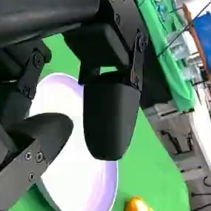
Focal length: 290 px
depth from camera for the plate at (86, 191)
(in cm) Digits only.
Answer:
39
In this picture, how far from the camera is the spot at (69, 52), in cm? Digits only.
Answer:
49
What's the as-the-crow-flies distance from the spot at (69, 52) to the plate at (86, 191), in cm? Digits only.
Answer:
23
Need to know the nearer one: the spot at (126, 192) or the spot at (171, 163).
Answer:
spot at (126, 192)
the depth at the spot at (194, 65), in cm? Digits only.
Answer:
107
Which is farther away in this picture, the spot at (163, 81) or the spot at (104, 174)?
Answer:
spot at (163, 81)
